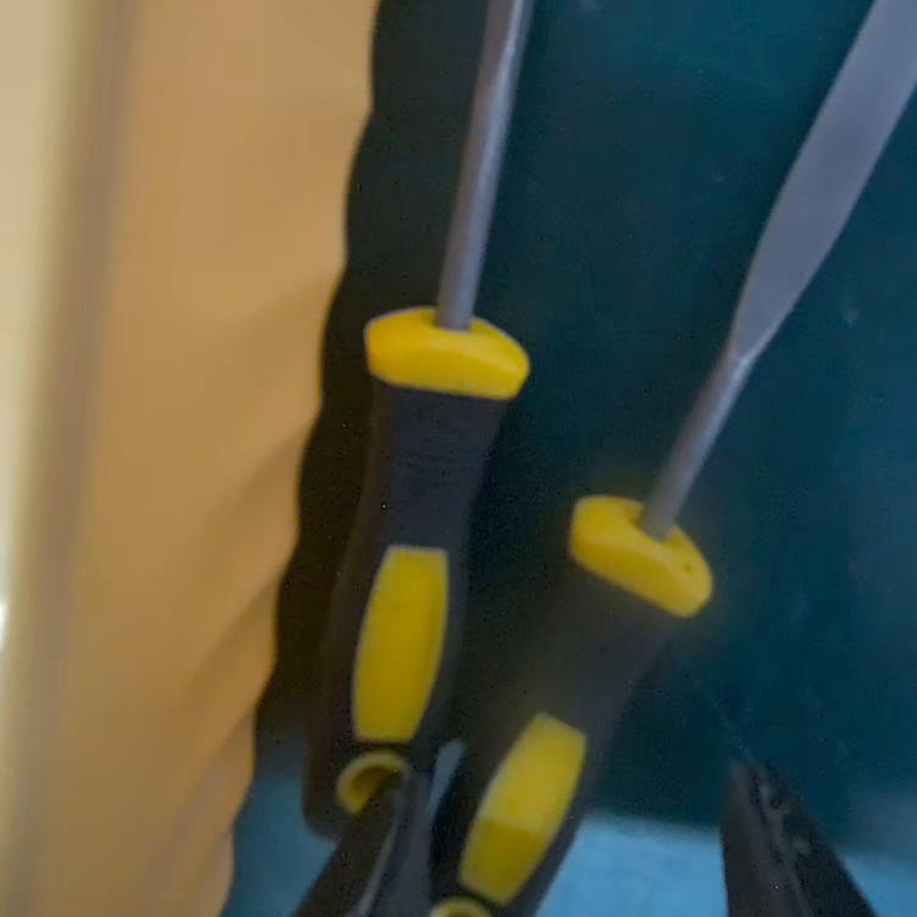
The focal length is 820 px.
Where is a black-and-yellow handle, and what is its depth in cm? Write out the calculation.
Position in the image: (451, 381)
Opposite edges: (384, 779), (450, 331)
Size in pixels = √((450 − 384)² + (779 − 331)²) = 453 px
Real size ≈ 4.8 cm
Depth = focal length × real size ÷ size in pixels = 820 × 4.8 ÷ 453 = 8.7 cm
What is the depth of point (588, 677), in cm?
9.1
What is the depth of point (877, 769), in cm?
10.6
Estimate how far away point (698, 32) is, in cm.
9.3
